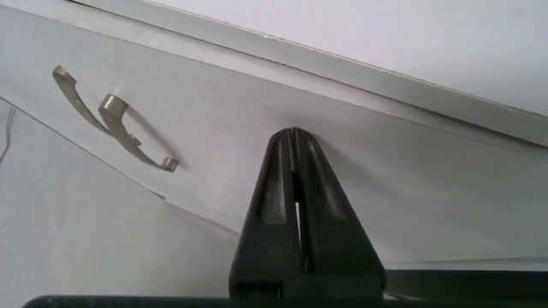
**How far is the surface at [157, 204] from where the picture was taken?**
0.883 metres

